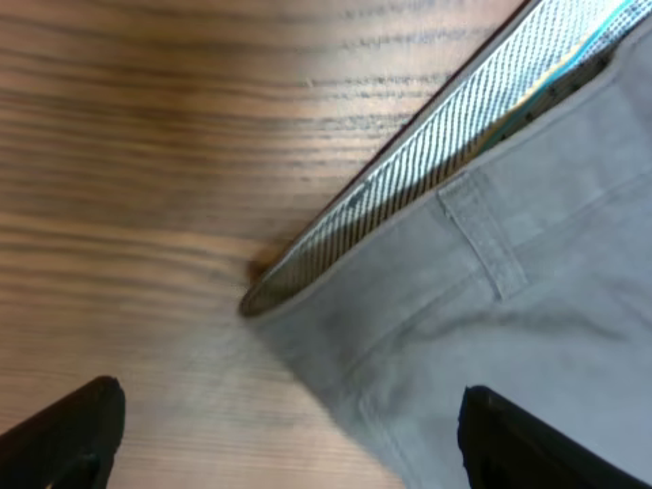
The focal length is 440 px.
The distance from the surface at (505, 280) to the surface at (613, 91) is 7.0 cm.
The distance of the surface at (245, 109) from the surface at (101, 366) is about 10.9 cm.
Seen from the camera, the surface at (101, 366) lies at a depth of 16.0 cm.
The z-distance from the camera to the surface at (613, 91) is 14.7 cm.
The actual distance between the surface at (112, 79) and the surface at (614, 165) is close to 16.5 cm.
